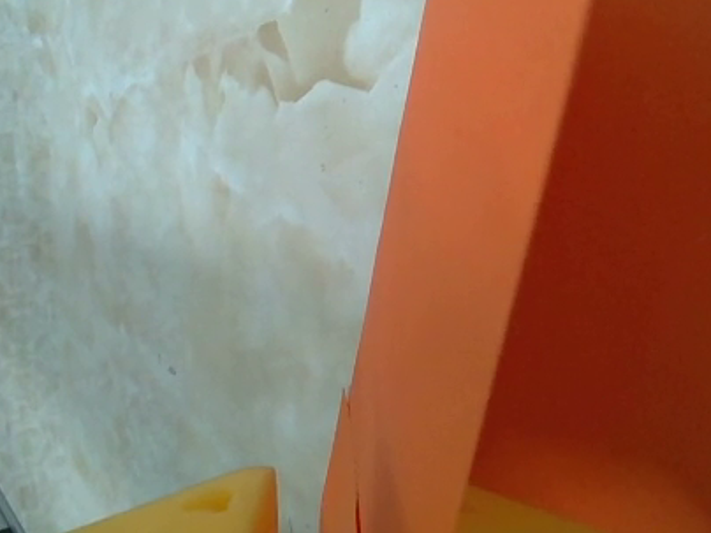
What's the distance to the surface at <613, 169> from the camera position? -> 9.8cm
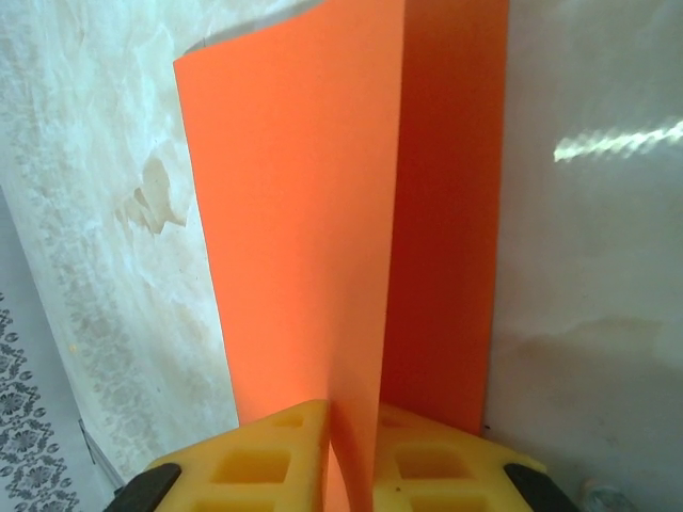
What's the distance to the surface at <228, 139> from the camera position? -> 11.0cm
